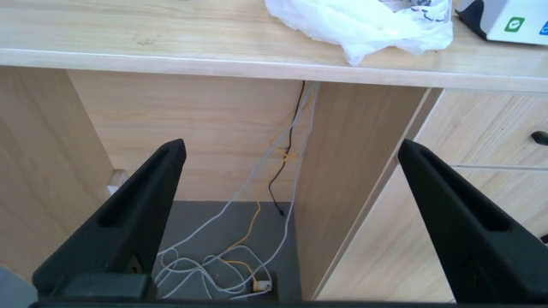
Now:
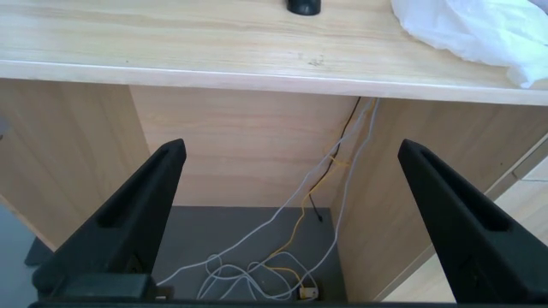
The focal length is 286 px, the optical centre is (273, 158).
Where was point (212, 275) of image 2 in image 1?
[167, 268]
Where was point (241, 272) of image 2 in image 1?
[195, 265]
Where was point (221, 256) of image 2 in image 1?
[176, 249]
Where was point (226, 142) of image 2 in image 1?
[177, 135]
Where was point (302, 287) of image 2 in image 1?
[255, 279]
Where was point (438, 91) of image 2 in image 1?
[251, 66]
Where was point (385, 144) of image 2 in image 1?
[323, 135]
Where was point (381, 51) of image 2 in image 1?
[222, 31]
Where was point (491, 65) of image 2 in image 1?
[334, 43]
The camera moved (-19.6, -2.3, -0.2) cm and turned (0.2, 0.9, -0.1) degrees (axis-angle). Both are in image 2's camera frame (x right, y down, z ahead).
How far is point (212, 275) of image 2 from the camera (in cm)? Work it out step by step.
Same point in image 1: (167, 268)
Lens distortion: small
Without the rotation = (167, 268) rotated by (-0.2, -0.9, 0.1) degrees = (162, 270)
Parallax in x = 162 - 212 = -50 px
Pixels from centre = 162 - 273 = -111 px
Depth = (focal length * move right - pixels from centre * move ahead) / parallax = (286 * (-19.6) - (-111) * (-0.2)) / (-50) = (-5605.6 - 22.2) / (-50) = -5627.8 / (-50) = 112.6 cm
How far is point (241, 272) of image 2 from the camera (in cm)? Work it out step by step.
Same point in image 1: (195, 265)
Lens distortion: small
Without the rotation = (195, 265) rotated by (-0.2, -0.9, 0.1) degrees = (190, 266)
Parallax in x = 190 - 241 = -51 px
Pixels from centre = 190 - 273 = -83 px
Depth = (focal length * move right - pixels from centre * move ahead) / parallax = (286 * (-19.6) - (-83) * (-0.2)) / (-51) = (-5605.6 - 16.6) / (-51) = -5622.2 / (-51) = 110.2 cm
